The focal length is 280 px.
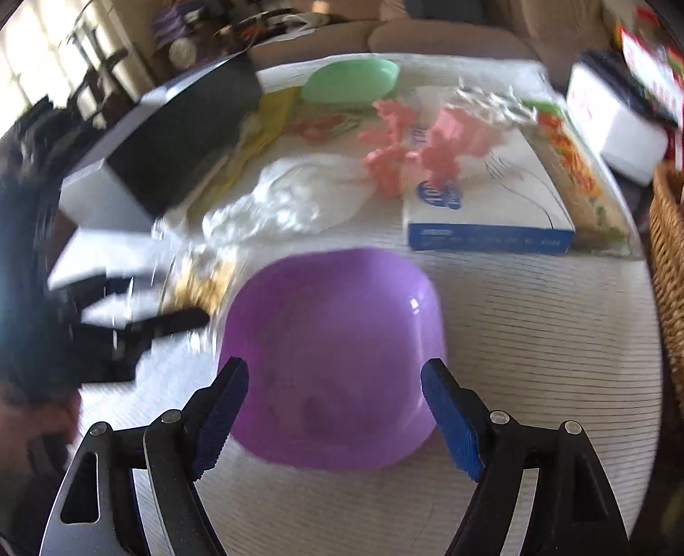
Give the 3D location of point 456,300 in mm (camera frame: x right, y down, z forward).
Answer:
(74, 14, 170)

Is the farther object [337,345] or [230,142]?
[230,142]

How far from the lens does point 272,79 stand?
48.1 cm

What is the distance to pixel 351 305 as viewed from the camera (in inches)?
7.02

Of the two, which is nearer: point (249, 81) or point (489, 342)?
point (489, 342)

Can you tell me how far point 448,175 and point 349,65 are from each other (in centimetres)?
29.5

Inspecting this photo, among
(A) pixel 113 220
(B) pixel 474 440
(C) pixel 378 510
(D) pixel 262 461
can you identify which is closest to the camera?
(B) pixel 474 440

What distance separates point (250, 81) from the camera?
0.323 m

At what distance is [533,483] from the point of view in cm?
9.8

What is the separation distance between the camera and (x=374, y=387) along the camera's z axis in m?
0.150

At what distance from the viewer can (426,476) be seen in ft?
0.389

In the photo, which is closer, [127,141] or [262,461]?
[262,461]

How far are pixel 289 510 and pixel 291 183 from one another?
20.3cm

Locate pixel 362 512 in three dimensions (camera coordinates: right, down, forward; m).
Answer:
(0.012, 0.128, 0.113)

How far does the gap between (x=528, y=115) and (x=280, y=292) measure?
1.040ft

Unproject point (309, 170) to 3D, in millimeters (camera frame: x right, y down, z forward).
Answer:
(-21, -70, 171)

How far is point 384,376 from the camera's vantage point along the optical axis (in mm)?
153

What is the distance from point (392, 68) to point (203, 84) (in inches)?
9.98

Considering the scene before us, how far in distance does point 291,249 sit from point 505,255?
163mm

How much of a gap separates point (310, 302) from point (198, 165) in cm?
23.3

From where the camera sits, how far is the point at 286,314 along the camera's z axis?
0.600 feet

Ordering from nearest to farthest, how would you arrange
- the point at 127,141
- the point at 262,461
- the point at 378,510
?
the point at 378,510, the point at 262,461, the point at 127,141

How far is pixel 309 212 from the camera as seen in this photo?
178 mm
